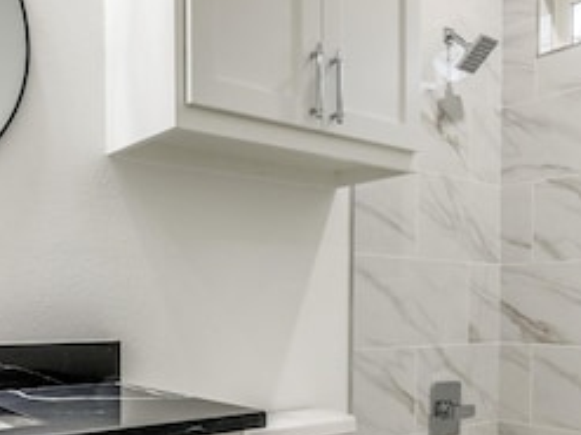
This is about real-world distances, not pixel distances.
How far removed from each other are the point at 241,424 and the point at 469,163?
170cm

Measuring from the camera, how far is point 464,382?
94.0 inches

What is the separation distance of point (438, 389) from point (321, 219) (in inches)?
29.3

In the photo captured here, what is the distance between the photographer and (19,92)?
150cm

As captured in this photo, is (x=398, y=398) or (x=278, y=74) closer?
(x=278, y=74)

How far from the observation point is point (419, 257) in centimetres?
230

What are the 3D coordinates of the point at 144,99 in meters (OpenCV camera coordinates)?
(-0.32, -0.24, 1.50)

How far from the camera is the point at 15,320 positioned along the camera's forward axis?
1.42 m

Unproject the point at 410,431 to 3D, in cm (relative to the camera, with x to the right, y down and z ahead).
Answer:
(39, 71, 218)

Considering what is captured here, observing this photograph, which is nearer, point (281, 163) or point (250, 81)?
point (250, 81)

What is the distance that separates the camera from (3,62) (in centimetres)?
150

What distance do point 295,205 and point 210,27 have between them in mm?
664

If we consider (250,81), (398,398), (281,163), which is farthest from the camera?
(398,398)

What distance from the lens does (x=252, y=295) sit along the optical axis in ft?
6.11

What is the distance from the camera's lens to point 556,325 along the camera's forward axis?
2401 millimetres

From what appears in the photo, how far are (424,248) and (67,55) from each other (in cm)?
129

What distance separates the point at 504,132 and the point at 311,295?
1.11m

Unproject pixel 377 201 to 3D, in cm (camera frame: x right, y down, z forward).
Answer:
(27, -4, 219)

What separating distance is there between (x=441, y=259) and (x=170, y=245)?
3.46 ft

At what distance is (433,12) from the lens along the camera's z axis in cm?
245

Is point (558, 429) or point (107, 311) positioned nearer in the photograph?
point (107, 311)

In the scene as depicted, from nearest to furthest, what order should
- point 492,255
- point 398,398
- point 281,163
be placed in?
1. point 281,163
2. point 398,398
3. point 492,255
